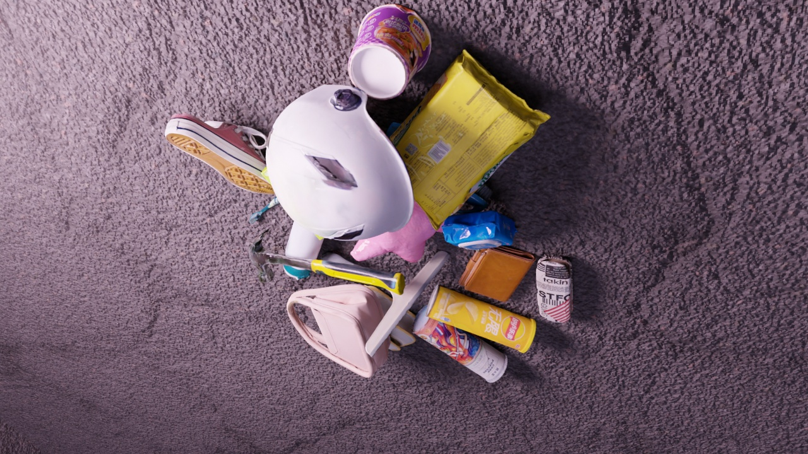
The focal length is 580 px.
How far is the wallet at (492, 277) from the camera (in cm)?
109.2
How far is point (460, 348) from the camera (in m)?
1.204
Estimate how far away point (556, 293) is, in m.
1.043
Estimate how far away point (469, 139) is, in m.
0.820
